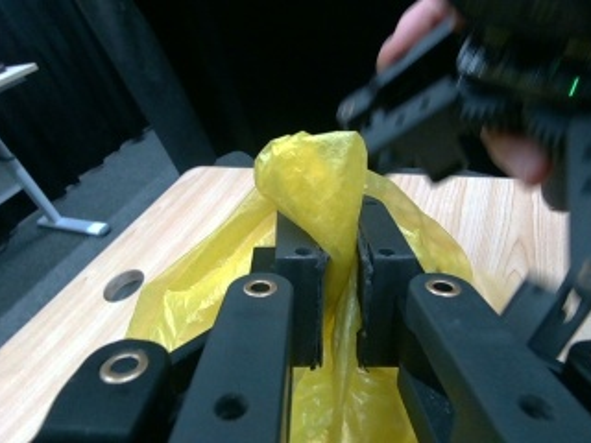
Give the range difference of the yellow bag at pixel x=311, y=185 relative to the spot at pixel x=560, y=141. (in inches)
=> -1.0 in
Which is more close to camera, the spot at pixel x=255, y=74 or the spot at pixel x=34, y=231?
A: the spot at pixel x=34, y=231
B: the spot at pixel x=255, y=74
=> B
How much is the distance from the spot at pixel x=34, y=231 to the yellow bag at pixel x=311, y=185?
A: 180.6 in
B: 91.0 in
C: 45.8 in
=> B
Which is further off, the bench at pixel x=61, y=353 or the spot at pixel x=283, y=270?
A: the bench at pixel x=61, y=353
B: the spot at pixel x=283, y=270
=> A
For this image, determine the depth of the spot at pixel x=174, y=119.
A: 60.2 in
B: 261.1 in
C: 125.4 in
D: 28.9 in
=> A
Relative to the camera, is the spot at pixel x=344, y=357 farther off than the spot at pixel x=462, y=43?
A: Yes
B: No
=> B
